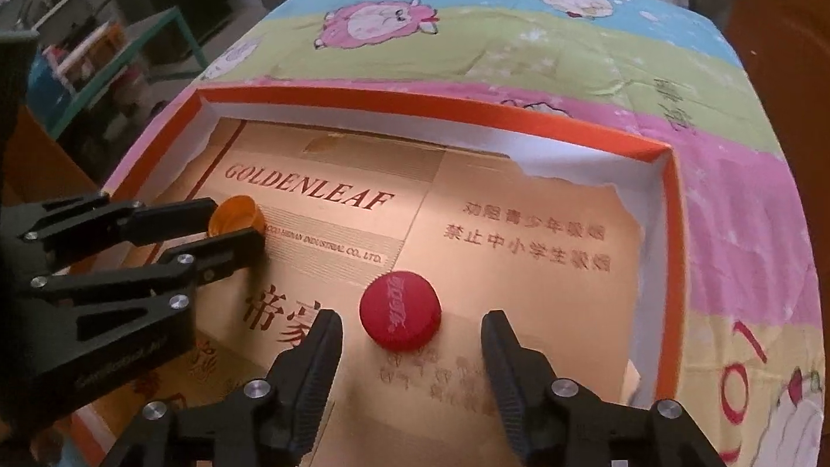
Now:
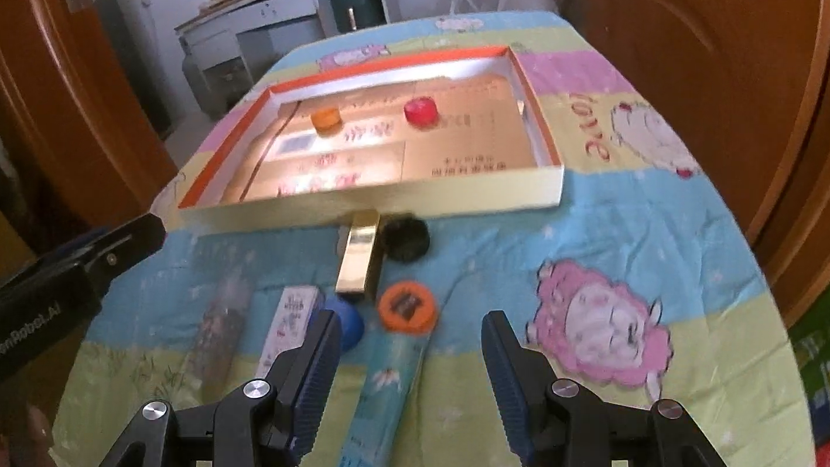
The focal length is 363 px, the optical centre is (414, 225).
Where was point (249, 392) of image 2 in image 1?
on the gripper
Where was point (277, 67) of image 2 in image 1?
[279, 11]
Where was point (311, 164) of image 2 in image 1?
hidden
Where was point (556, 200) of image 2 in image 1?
out of view
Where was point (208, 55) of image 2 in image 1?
out of view
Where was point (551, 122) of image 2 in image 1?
hidden
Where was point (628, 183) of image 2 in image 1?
out of view
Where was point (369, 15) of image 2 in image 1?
out of view
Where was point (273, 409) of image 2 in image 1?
on the gripper
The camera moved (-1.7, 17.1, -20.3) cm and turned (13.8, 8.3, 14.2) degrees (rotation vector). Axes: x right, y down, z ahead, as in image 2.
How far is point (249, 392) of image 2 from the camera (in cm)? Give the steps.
Same point in image 1: it moves with the camera, so can't triangulate
Depth by eye ≈ 7.2 cm
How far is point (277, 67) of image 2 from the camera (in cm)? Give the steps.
Same point in image 1: (279, 11)
Lens distortion: too large to triangulate
Depth by eye ≈ 58.2 cm
